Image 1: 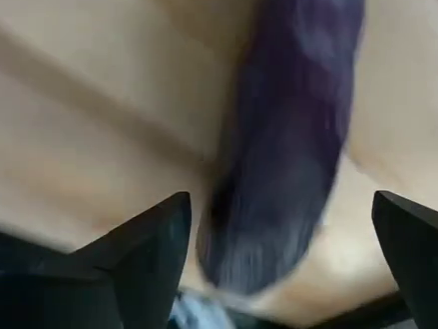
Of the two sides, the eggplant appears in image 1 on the right.
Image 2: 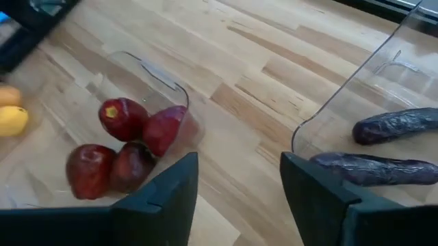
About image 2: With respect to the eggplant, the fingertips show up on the left side of the frame.
